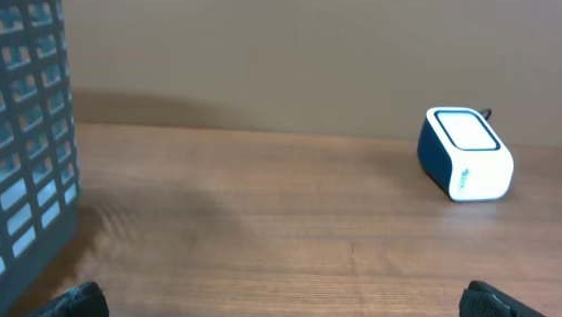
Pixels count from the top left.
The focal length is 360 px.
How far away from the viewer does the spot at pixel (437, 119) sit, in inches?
19.4
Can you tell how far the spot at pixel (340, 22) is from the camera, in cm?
54.8
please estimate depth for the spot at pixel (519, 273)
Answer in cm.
34.8
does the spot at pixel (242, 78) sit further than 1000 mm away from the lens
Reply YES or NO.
NO.
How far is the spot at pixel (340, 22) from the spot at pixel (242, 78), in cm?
17.6
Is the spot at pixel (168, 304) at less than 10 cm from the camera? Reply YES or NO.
NO.
